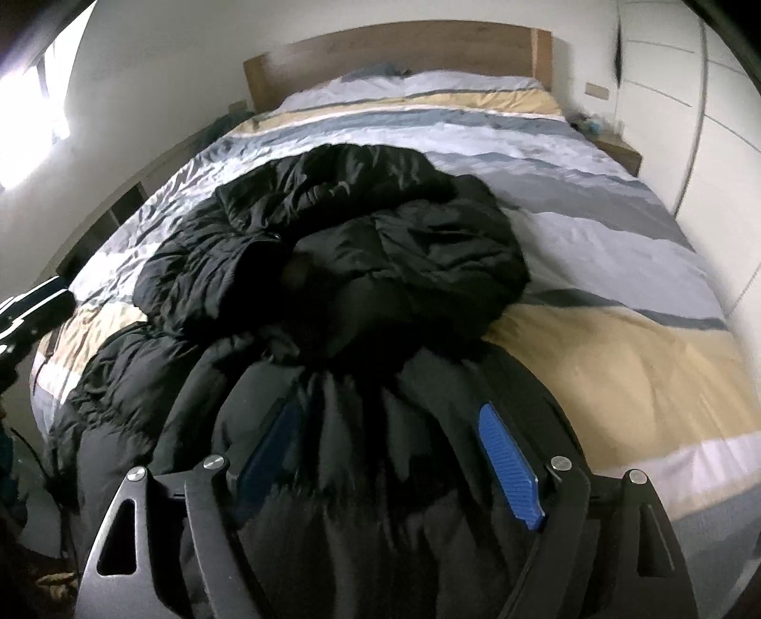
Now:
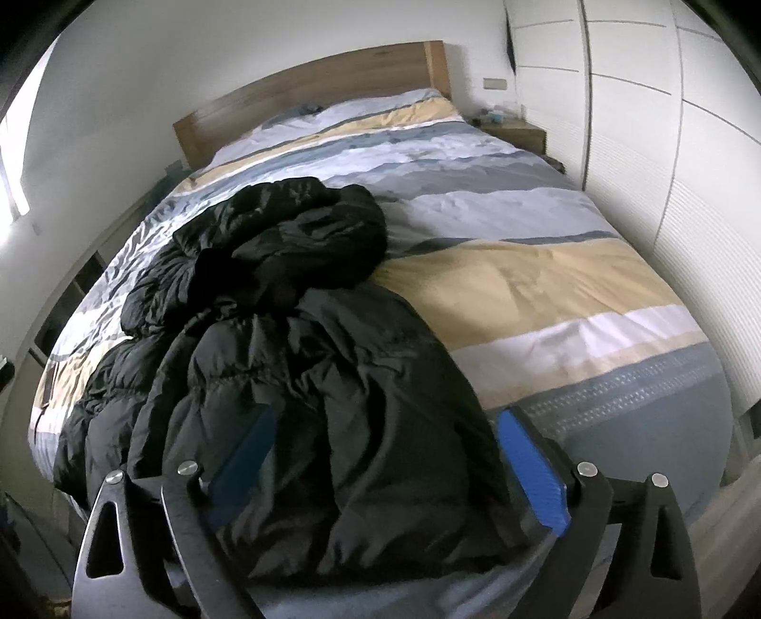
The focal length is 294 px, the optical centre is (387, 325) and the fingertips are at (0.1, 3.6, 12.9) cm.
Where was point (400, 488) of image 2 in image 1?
out of view
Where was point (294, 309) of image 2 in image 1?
[393, 377]
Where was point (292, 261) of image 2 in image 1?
[402, 296]
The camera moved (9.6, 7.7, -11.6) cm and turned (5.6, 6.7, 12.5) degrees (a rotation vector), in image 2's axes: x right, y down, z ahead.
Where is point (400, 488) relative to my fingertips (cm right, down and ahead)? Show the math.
Match in image 1: out of view, so can't triangulate
Estimated depth: about 16.3 cm
Right of the camera: about 0.8 cm
Down from the camera: about 10.2 cm
From the fingertips = (right, down, depth) - fingertips = (0.8, 10.2, 16.3) - (0.1, 3.6, 12.9) = (0.7, 6.6, 3.4) cm
Is that point where the fingertips would close? no
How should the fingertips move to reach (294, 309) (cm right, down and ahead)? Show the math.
Match in image 1: (393, 377)
Lens distortion: small
Without the rotation = (393, 377) rotated by (-5.6, -6.7, -12.5) degrees = (373, 408)
Shift in y = 408 - 309 = 99 px
Pixels from centre = 408 - 325 = 83 px
Depth = (focal length * move down - pixels from centre * move ahead) / shift = (294 * 7.7 - 83 * (-11.6)) / 99 = (2263.8 - (-962.8)) / 99 = 3226.6 / 99 = 32.6 cm
Right of the camera: about -10.7 cm
Down from the camera: about -1.8 cm
From the fingertips = (right, down, depth) - fingertips = (-10.7, -1.8, 32.6) - (0.1, 3.6, 12.9) = (-10.8, -5.4, 19.7) cm
Is that point where the fingertips would close? no
